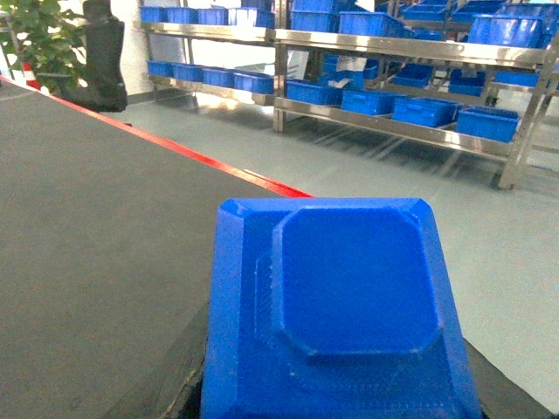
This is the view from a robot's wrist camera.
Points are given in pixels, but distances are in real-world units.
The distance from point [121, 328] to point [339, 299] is 34.8 centimeters.
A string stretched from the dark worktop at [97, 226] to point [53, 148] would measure 40.3 centimeters.
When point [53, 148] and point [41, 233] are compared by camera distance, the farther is point [53, 148].
